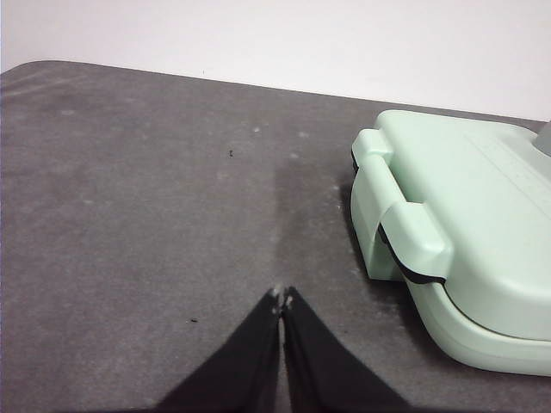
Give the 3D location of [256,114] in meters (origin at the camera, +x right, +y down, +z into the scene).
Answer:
(-0.037, -0.139, 0.583)

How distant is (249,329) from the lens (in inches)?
3.65

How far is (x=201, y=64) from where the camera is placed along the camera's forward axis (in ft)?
2.214

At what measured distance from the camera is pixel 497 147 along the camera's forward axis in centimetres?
34.0

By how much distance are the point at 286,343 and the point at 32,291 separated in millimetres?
225

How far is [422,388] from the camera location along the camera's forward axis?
23.5cm

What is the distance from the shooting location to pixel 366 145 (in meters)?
0.339

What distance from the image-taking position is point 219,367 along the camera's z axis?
77mm

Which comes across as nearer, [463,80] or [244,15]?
[244,15]

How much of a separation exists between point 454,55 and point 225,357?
734 millimetres

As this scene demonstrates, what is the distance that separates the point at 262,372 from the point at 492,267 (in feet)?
0.538

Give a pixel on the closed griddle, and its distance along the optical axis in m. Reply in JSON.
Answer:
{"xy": [465, 224], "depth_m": 0.230}

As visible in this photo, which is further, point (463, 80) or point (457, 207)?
point (463, 80)

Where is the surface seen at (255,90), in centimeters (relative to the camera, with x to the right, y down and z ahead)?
(-4.6, -20.0, 67.3)

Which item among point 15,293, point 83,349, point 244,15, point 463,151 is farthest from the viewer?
point 244,15

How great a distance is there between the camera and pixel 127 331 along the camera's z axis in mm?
244

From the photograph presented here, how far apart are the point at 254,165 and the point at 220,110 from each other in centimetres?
17.1

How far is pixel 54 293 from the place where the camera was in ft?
0.855
